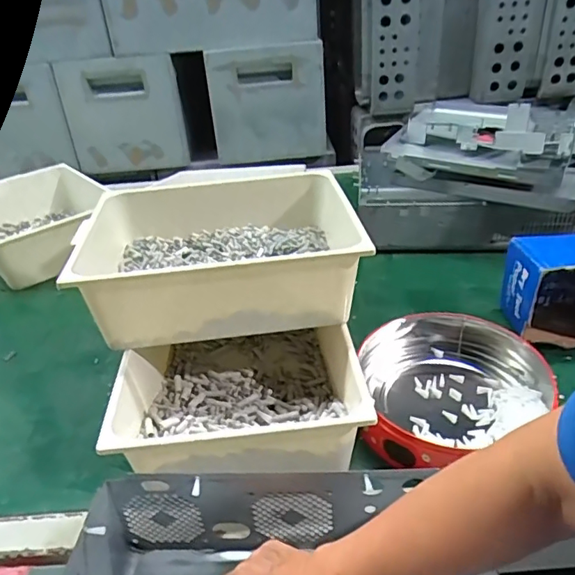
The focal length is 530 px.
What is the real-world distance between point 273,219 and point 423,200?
0.33 m

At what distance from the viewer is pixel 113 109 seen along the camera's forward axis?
1.26m

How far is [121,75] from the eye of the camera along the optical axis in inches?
48.05

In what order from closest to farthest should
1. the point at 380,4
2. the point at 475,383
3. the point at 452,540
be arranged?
the point at 452,540
the point at 475,383
the point at 380,4

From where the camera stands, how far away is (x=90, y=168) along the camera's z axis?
1328mm

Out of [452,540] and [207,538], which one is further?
[207,538]

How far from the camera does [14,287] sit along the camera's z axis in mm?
963

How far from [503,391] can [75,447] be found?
55.4cm

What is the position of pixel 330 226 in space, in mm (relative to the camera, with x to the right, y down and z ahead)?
(65, -93, 802)

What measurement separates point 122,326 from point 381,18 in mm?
863

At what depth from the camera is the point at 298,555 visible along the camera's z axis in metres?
0.43

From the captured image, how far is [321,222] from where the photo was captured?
0.81m

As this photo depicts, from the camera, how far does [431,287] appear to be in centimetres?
90.9

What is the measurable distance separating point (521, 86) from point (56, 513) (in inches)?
53.55

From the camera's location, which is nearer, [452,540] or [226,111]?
[452,540]

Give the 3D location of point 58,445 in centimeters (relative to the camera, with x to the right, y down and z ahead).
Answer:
(-28.8, 19.9, 66.1)

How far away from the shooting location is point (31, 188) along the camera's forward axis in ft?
3.77

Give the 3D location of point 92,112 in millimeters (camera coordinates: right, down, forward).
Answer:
(-466, -420, 1260)

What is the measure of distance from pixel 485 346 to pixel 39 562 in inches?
24.63

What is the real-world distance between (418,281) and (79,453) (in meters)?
0.59

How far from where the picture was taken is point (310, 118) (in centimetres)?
131.0

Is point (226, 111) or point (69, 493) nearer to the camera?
point (69, 493)

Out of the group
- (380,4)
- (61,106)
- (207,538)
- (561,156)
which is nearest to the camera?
(207,538)
